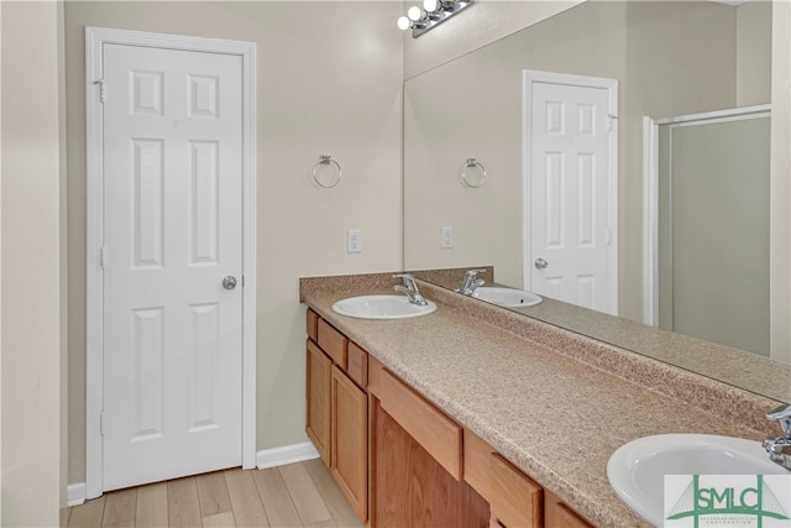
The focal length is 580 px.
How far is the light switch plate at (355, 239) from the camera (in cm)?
297.1
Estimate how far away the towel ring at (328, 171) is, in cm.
288.1
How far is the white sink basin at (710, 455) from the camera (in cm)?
108.0
